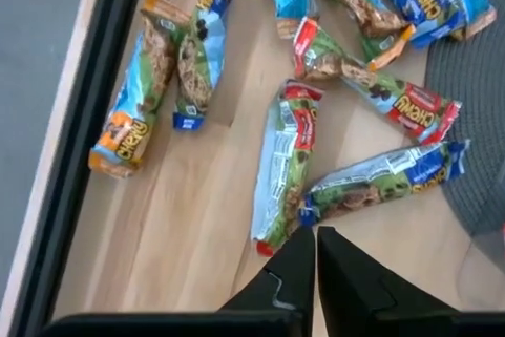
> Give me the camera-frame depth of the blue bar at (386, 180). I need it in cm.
Roughly 25.0 centimeters.
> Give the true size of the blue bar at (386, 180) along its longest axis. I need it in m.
Approximately 0.129 meters.
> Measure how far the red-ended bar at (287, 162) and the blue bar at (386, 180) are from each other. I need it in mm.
Around 75 millimeters, point to point.
